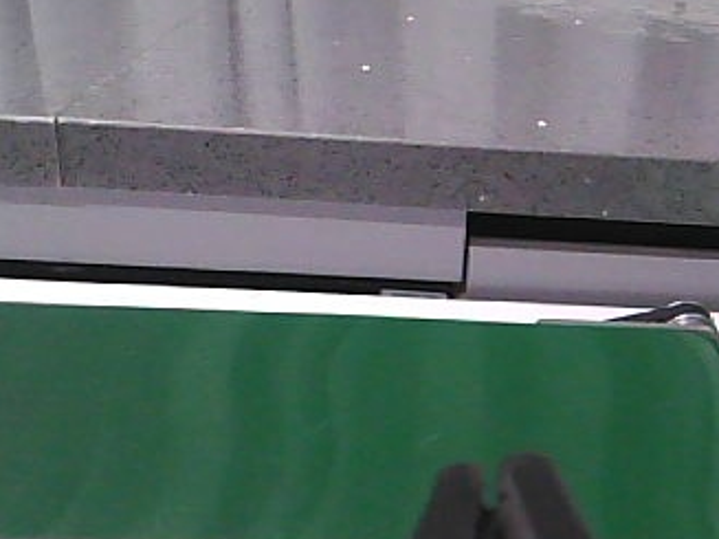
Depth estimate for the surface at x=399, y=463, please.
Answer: Estimated at 0.357 m.
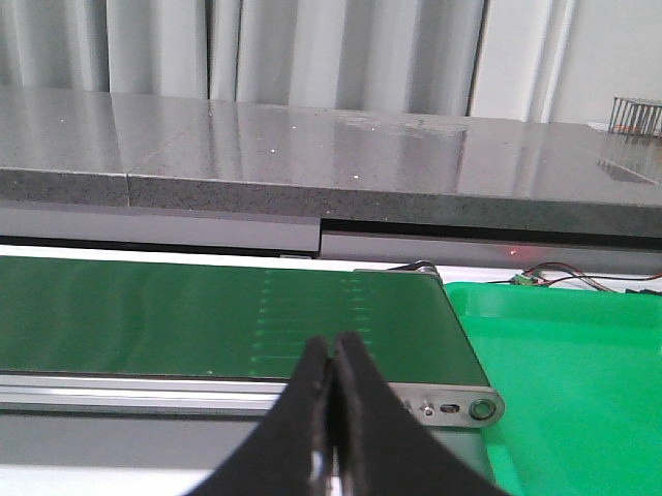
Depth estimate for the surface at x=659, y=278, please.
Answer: Estimated at 0.642 m.
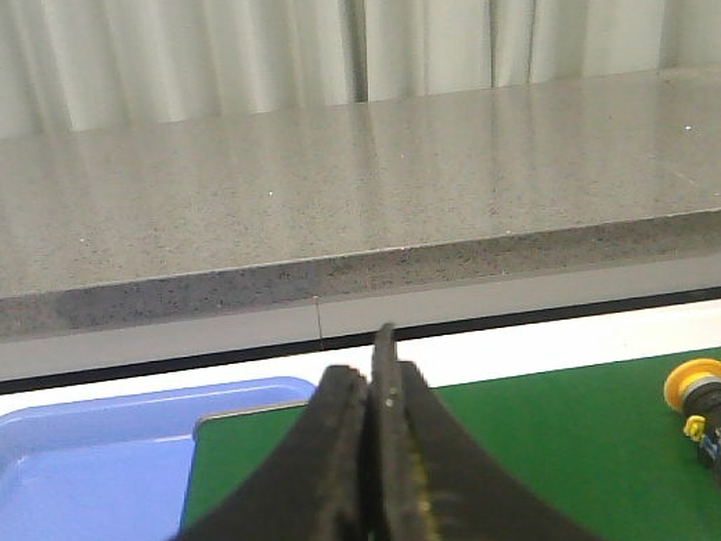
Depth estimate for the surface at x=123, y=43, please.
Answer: Estimated at 1.116 m.
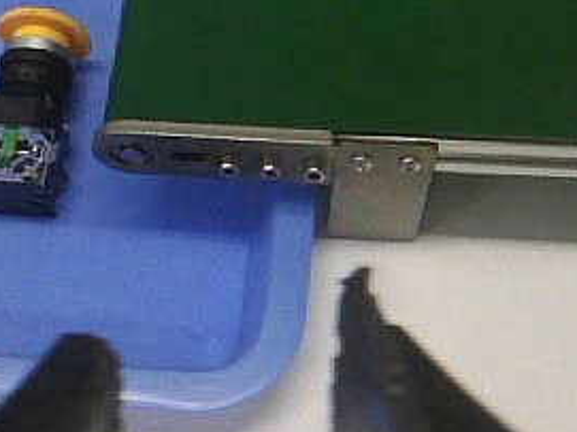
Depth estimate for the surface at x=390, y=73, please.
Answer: Estimated at 0.350 m.
